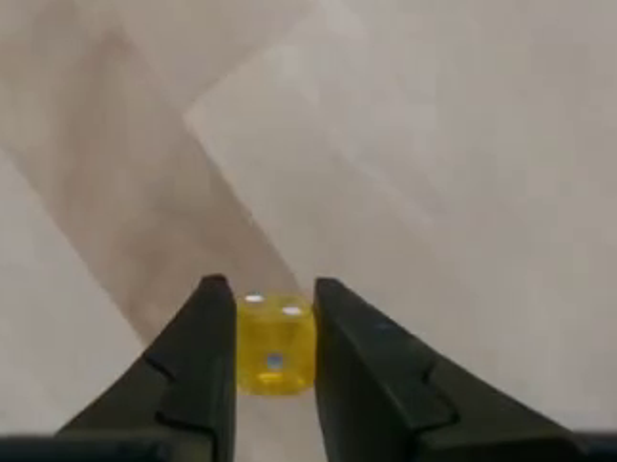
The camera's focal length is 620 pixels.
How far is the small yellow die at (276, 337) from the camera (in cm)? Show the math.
Actual span ≈ 1.6 cm
Edges: (276, 294), (276, 394)
Apparent span = 394 - 294 = 100 px
Depth = focal length * actual span / apparent span = 620 * 1.6 / 100 = 9.9 cm
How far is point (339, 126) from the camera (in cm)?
16.8
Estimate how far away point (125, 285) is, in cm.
17.8
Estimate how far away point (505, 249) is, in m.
0.165
